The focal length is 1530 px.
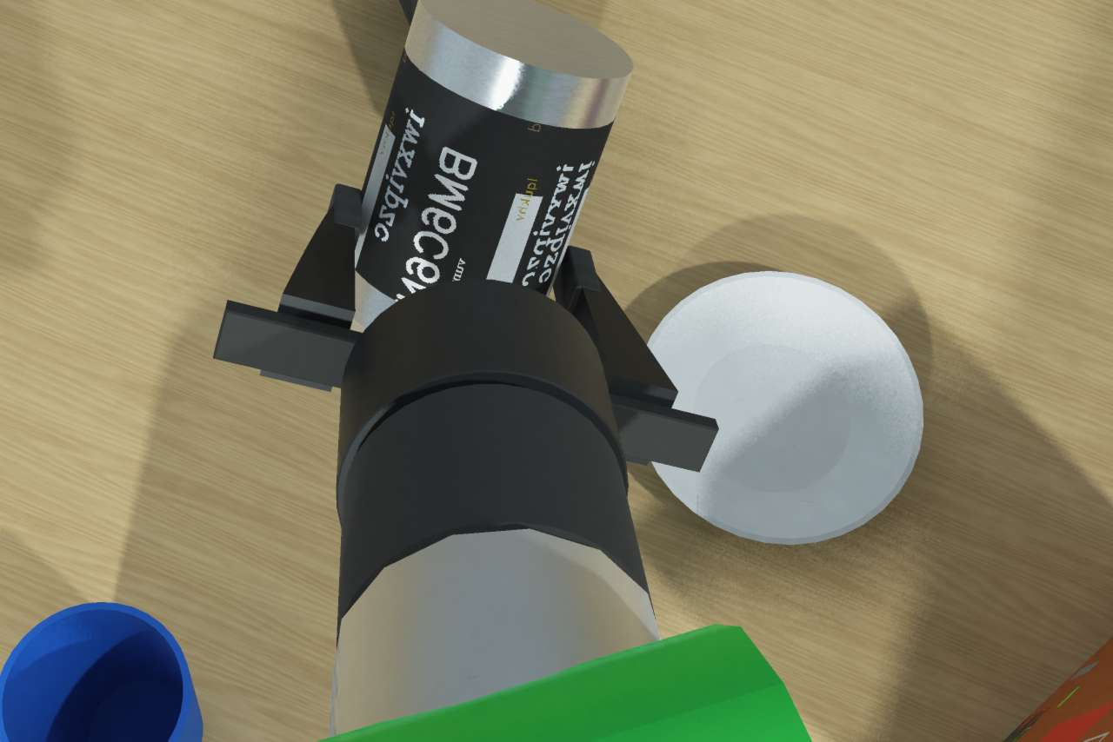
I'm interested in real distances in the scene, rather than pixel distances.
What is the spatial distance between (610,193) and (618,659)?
1.903ft

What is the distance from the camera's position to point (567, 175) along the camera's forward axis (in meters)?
0.431

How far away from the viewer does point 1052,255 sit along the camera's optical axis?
2.642ft

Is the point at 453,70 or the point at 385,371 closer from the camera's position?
the point at 385,371

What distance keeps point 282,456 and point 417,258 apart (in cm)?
32.9

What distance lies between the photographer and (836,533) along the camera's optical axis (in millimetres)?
719

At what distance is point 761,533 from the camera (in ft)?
2.356

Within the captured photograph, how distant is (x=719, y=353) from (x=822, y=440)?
67 mm

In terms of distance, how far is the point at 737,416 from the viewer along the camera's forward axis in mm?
759

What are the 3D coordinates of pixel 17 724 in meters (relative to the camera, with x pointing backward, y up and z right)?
(-0.608, -0.140, -0.213)

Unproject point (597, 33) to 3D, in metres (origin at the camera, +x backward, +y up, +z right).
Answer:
(-0.456, 0.100, 0.012)

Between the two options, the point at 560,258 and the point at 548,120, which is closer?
the point at 548,120

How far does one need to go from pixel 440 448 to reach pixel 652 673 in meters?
0.091

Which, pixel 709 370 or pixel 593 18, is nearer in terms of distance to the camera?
pixel 709 370

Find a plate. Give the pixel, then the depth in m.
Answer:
[789, 407], 0.762 m

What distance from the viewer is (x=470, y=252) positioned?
433 mm

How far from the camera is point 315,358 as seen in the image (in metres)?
0.375

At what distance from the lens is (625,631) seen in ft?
0.887
